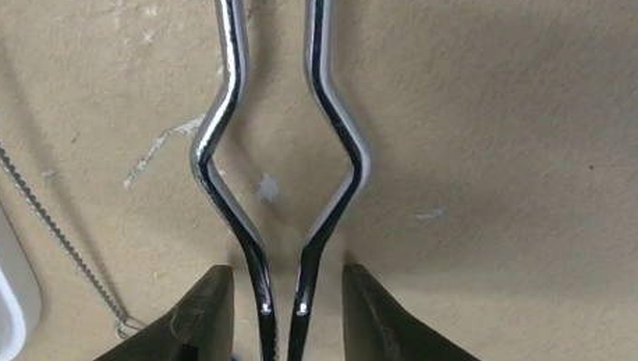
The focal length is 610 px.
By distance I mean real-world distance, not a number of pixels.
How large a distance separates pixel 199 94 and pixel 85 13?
0.027m

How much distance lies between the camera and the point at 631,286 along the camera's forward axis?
0.142 m

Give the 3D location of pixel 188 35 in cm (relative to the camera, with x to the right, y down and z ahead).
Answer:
(-2.5, -2.8, 11.8)

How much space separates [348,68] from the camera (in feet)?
0.390

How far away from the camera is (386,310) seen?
11.0 cm

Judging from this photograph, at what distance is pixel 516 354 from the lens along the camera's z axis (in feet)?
0.526

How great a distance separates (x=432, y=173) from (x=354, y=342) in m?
0.045

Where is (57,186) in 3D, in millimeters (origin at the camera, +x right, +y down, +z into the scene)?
(-63, 1, 144)

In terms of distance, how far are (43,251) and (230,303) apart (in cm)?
6.2

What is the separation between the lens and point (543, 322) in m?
0.152

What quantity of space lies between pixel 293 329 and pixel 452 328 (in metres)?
0.041

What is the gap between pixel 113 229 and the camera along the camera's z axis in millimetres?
150

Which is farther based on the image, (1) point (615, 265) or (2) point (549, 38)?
(1) point (615, 265)

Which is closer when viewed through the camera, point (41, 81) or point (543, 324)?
point (41, 81)

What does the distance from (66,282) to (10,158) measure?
0.134ft

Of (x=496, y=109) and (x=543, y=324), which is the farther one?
(x=543, y=324)

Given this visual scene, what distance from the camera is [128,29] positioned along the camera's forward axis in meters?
0.119

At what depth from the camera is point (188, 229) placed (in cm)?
14.7

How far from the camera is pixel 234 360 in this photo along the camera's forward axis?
0.175 m

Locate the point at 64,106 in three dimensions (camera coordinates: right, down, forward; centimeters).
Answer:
(-5.5, -1.6, 13.0)

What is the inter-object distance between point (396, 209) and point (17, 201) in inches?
3.68
